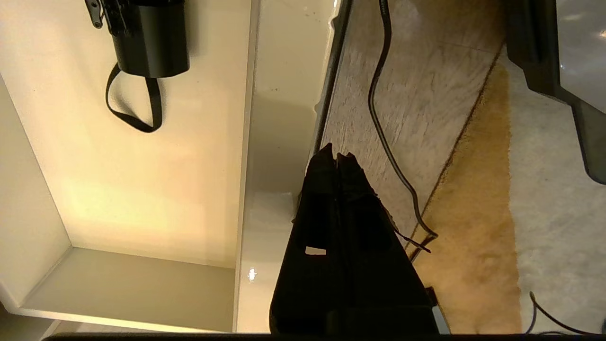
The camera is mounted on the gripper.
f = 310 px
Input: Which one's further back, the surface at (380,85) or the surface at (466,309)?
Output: surface at (466,309)
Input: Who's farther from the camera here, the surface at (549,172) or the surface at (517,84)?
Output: surface at (549,172)
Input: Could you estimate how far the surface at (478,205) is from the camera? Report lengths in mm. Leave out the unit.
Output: 632
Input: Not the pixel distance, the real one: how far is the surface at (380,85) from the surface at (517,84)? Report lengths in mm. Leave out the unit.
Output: 215
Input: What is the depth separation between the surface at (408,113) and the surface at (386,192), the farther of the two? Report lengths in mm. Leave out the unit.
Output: 104
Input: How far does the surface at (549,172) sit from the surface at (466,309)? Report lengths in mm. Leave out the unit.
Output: 463
